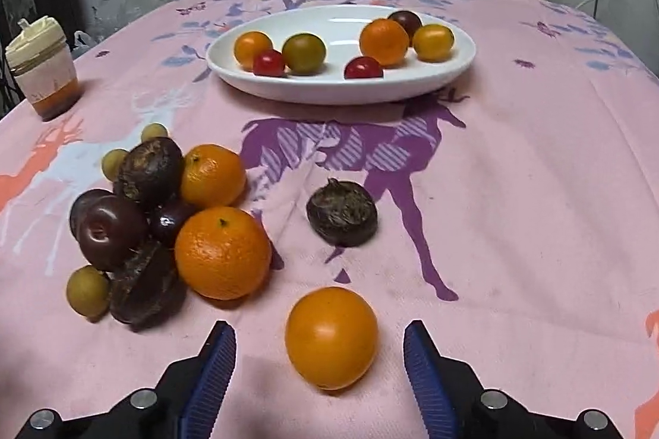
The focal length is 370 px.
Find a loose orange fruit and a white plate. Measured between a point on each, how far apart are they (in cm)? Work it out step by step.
Loose orange fruit: at (331, 337), depth ≈ 12.1 cm
White plate: at (295, 87), depth ≈ 23.4 cm
Difference across the image ≈ 13.7 cm
Depth difference = 23.4 − 12.1 = 11.3 cm
Total distance = √(difference across the image² + depth difference²) = √(13.7² + 11.3²) = 17.8 cm
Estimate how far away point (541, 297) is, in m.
0.149
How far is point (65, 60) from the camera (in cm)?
32.5
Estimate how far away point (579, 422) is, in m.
0.060
